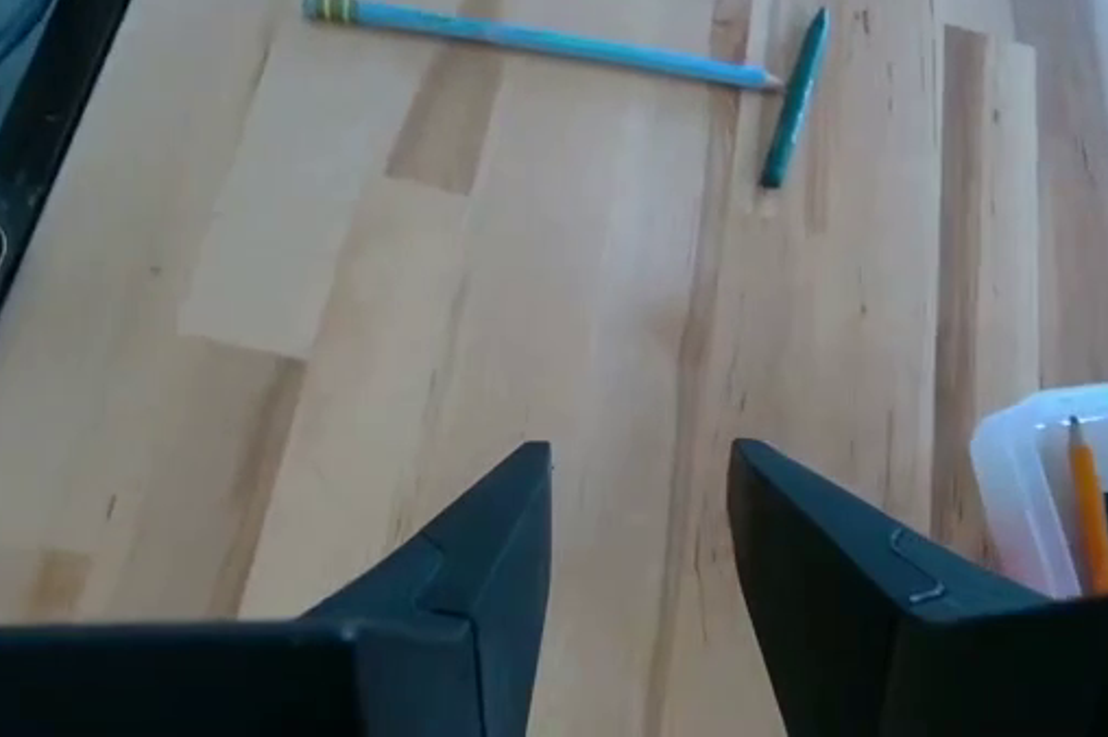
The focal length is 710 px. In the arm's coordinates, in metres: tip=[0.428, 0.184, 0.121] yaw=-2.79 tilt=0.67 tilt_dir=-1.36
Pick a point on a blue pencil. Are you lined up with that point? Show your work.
Blue pencil: pixel (542, 40)
Where the gripper would land if lowered vertically: (565, 520)
Gap right in the picture ≈ -0.012 m
Gap up in the picture ≈ 0.176 m
Picture right, in the arm's axes = (cos(yaw), sin(yaw)) = (cos(-2.79), sin(-2.79)) = (-0.939, -0.344)
Picture up, in the arm's axes = (-sin(yaw), cos(yaw)) = (0.344, -0.939)
Move = gap right × picture right + gap up × picture up = -0.012 × (-0.939, -0.344) + 0.176 × (0.344, -0.939) = (0.072, -0.161) m
New position = tip + move = (0.428, 0.184) + (0.072, -0.161) = (0.500, 0.023) m
Distance to move = √(0.072² + (-0.161)²) = 0.176 m
Lined up (within 0.02 m)? 0.176 ≥ 0.02, so no
